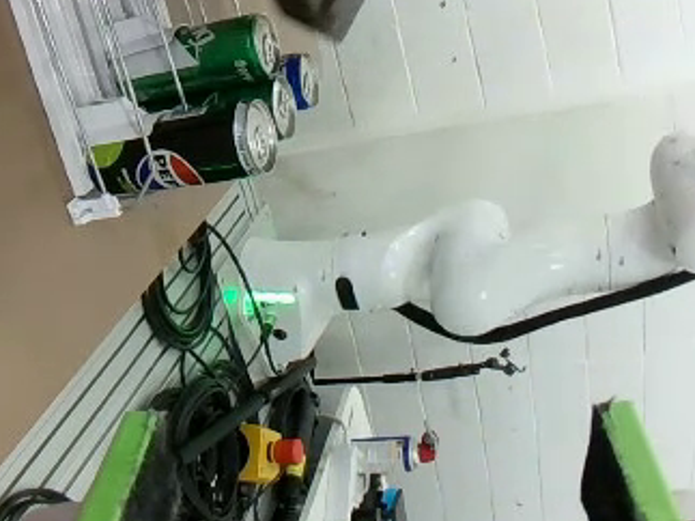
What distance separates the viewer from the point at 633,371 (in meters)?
2.322

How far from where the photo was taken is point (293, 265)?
1120 millimetres

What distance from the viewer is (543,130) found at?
2.008m

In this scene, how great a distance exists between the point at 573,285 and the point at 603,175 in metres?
1.135

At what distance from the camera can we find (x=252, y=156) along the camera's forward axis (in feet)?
1.721

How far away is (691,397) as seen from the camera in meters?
2.324

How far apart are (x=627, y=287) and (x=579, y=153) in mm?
1105

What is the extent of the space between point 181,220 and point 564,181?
1.534 m

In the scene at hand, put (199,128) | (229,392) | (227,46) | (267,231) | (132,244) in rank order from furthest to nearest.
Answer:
(267,231), (229,392), (132,244), (227,46), (199,128)

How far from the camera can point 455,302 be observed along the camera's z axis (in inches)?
39.74

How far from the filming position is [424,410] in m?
2.554

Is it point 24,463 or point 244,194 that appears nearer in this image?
point 24,463

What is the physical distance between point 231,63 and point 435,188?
163.4cm

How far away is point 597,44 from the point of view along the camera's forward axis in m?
1.877

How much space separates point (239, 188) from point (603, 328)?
4.866 ft

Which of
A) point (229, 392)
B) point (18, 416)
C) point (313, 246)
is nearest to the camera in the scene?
point (18, 416)

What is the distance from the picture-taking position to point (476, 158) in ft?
6.866

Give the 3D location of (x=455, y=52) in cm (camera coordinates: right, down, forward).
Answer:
(28.9, -53.8, 198.3)

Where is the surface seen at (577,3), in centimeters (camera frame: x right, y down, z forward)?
(59.7, -63.6, 184.8)

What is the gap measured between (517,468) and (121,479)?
2634 mm

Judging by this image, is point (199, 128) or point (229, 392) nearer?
point (199, 128)

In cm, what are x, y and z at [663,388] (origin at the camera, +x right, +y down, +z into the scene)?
(100.6, 42.0, 232.7)

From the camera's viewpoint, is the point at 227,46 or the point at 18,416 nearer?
the point at 18,416
